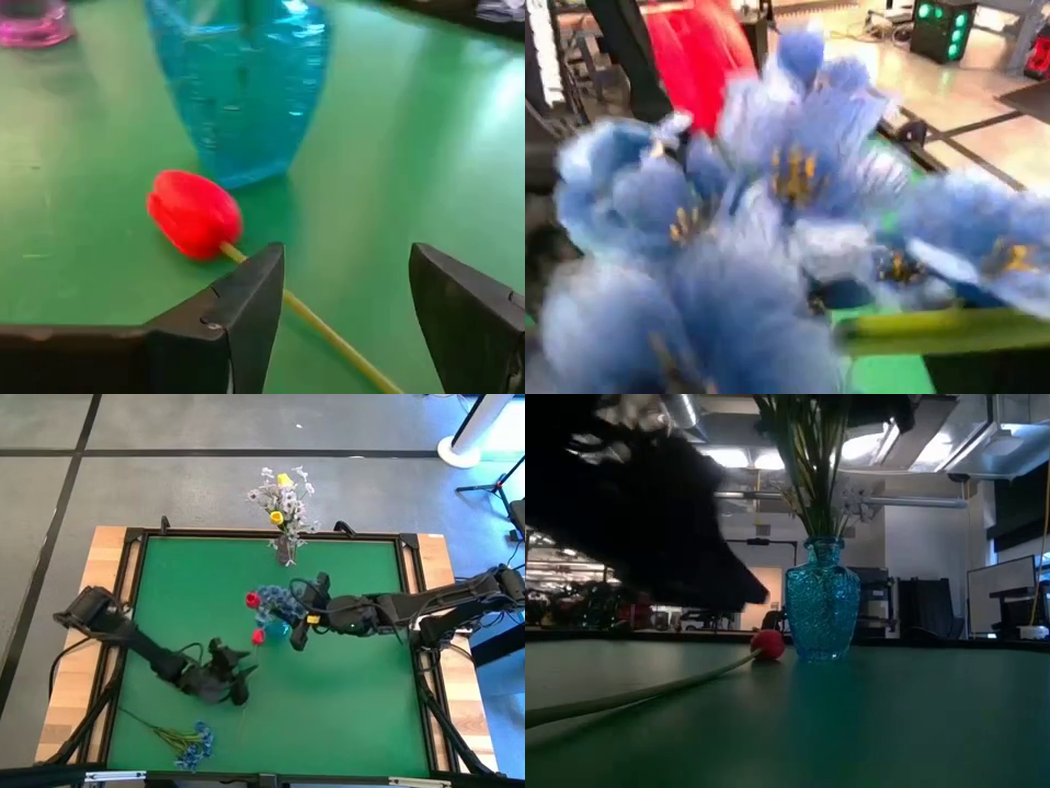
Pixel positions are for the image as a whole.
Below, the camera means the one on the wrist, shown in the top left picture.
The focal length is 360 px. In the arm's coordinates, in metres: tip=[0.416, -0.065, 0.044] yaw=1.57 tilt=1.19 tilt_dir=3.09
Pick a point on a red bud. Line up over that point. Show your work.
Red bud: pixel (195, 213)
Where the gripper would land: (310, 352)
Gap right in the picture: about -0.059 m
Gap up in the picture: about 0.054 m
Picture right, in the arm's axes = (cos(yaw), sin(yaw)) = (cos(1.57), sin(1.57)) = (0.001, 1.000)
Picture up, in the arm's axes = (-sin(yaw), cos(yaw)) = (-1.000, 0.001)
Move = gap right * picture right + gap up * picture up = -0.059 * (0.001, 1.000) + 0.054 * (-1.000, 0.001) = (-0.054, -0.059) m
New position = tip + move = (0.416, -0.065) + (-0.054, -0.059) = (0.362, -0.124) m
Length of the move = sqrt((-0.054)^2 + (-0.059)^2) = 0.080 m
Already lined up (within 0.02 m)? 0.080 >= 0.02, so no
